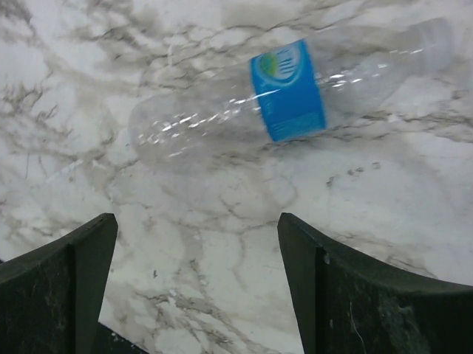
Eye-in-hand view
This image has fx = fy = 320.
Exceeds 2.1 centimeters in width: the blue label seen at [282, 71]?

Yes.

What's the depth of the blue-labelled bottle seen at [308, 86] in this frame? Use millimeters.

Around 196 millimeters.

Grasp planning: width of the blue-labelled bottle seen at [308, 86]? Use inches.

Approximately 2.4 inches.

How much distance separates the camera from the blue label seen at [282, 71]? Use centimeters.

Estimated at 20.2 centimeters.

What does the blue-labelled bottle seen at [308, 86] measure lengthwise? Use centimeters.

Around 27.0 centimeters long.

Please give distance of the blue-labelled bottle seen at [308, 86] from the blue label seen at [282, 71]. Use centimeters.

Roughly 1.9 centimeters in a straight line.

